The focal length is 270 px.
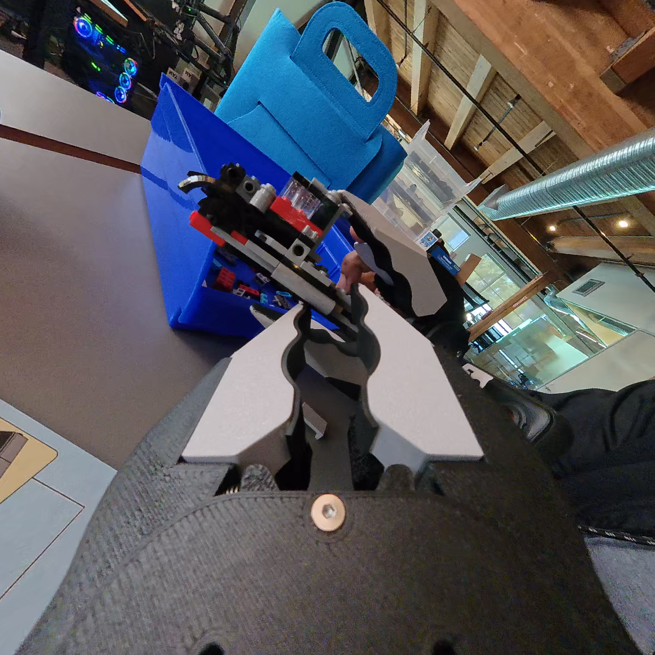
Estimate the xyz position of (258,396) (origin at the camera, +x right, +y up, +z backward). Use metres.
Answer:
(-0.020, -0.020, -0.078)

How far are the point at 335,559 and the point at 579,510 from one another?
32.2 centimetres

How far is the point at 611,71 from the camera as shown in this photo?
2495mm

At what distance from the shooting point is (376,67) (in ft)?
1.372

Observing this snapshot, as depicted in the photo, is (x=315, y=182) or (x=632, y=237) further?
(x=632, y=237)

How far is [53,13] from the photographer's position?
4.851 feet

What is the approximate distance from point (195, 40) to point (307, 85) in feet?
10.731

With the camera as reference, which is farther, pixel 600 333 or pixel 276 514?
pixel 600 333

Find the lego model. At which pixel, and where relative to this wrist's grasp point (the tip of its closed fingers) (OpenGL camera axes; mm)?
(269, 241), offset (-26, 22, 30)

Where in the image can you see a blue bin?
(177, 198)

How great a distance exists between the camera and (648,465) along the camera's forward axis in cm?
23.1

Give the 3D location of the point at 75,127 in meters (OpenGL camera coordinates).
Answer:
(-0.278, 0.221, -0.303)

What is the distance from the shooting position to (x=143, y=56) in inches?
94.59

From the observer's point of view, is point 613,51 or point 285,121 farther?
point 613,51

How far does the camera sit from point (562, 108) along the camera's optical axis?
2759mm

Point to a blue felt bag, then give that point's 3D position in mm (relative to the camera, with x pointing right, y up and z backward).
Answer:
(304, 106), at (-39, 376, -468)

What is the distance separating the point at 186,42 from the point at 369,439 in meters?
4.026

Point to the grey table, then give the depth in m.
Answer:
(70,283), 0.178 m

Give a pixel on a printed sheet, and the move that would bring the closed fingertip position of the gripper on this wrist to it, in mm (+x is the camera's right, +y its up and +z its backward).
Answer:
[32,496], offset (-115, -82, 45)

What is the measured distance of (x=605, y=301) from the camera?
4675 mm

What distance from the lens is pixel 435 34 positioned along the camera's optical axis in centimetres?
437.6

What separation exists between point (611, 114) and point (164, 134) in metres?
4.237
